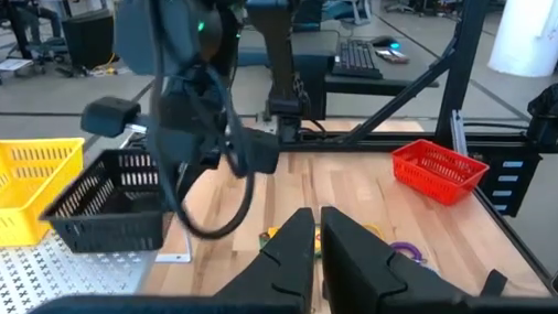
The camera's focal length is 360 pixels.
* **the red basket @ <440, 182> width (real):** 15.6cm
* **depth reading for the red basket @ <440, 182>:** 64.2cm
